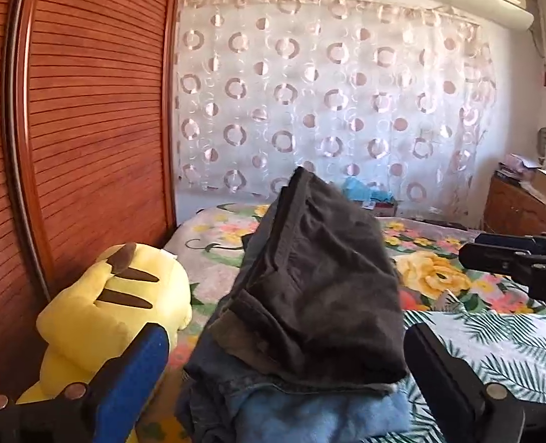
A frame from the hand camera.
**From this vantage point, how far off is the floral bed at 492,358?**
0.300 meters

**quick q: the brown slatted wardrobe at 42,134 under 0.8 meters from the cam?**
Yes

